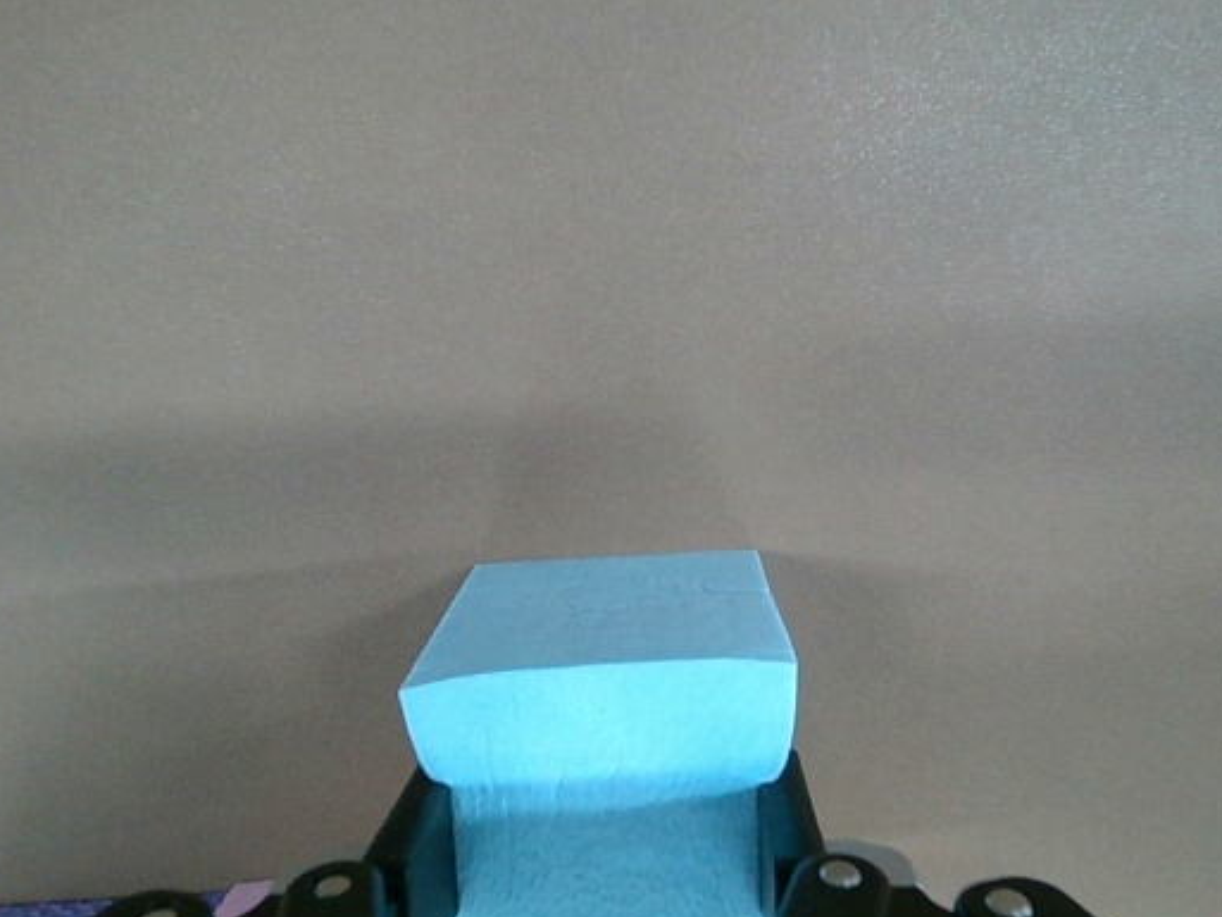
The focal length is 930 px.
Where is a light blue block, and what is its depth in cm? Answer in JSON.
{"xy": [599, 703], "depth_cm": 13.5}
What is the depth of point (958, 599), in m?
0.197
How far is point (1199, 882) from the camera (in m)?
0.209
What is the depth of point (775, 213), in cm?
18.2
